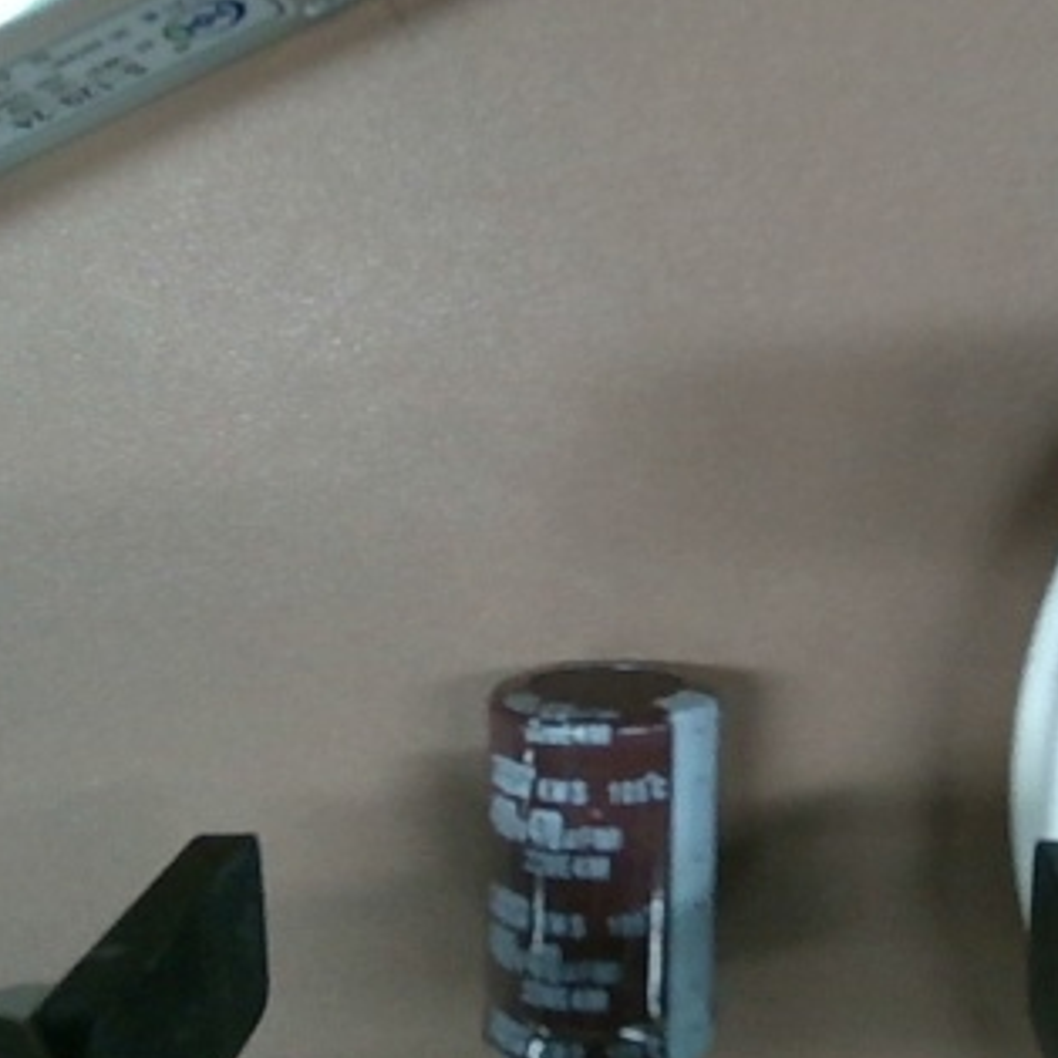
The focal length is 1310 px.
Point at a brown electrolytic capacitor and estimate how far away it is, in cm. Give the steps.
Position in the image: (601, 870)
Edge pixels: (496, 869), (715, 876)
Size in the image = sqrt((715 - 496)^2 + (876 - 869)^2) = 219 px
Real size: about 2.7 cm
Distance from the camera = focal length * real size / size in the image = 1310 * 2.7 / 219 = 16.2 cm
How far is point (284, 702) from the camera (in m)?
0.185
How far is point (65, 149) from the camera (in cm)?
18.2
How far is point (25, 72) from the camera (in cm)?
15.7
